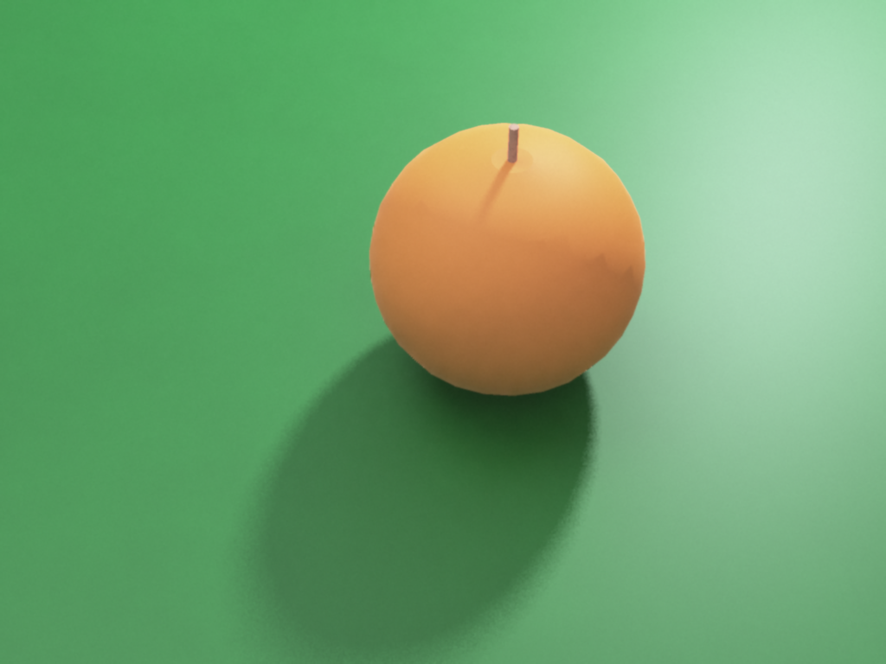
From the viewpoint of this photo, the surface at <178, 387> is 0.388 m away.
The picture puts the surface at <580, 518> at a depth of 0.358 m.
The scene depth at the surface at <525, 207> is 0.343 m.
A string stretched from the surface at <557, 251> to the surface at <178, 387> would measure 0.116 m.
